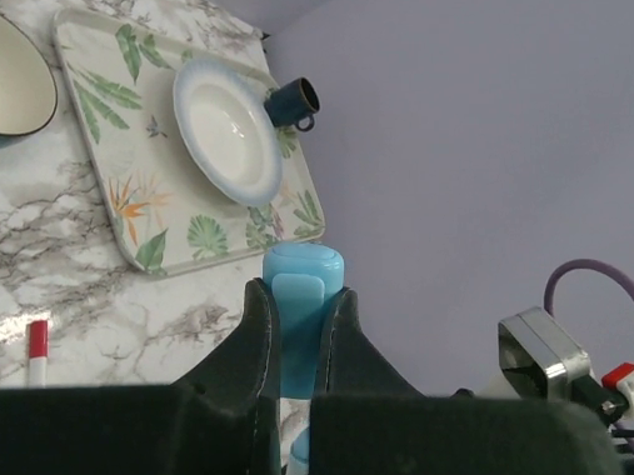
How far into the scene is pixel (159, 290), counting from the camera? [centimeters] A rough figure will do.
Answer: 53 centimeters
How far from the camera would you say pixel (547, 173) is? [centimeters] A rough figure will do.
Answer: 75 centimeters
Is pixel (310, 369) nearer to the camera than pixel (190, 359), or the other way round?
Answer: Pixel (310, 369)
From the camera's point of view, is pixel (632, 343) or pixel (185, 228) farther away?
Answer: Pixel (632, 343)
